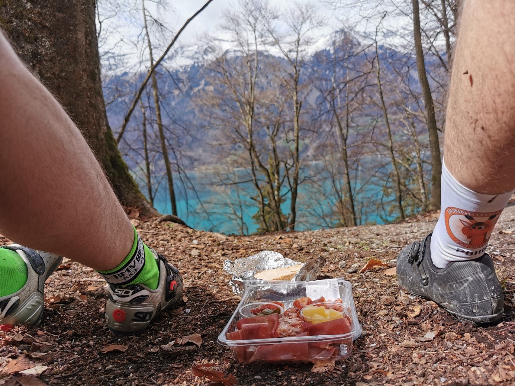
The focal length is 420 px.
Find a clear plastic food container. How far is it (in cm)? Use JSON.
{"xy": [292, 324], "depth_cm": 53.8}
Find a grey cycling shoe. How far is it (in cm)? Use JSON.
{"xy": [452, 283], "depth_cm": 57.7}
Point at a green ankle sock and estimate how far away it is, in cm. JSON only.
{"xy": [147, 270], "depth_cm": 63.8}
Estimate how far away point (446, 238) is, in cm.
58.5
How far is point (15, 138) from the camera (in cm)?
41.2
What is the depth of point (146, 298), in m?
0.629
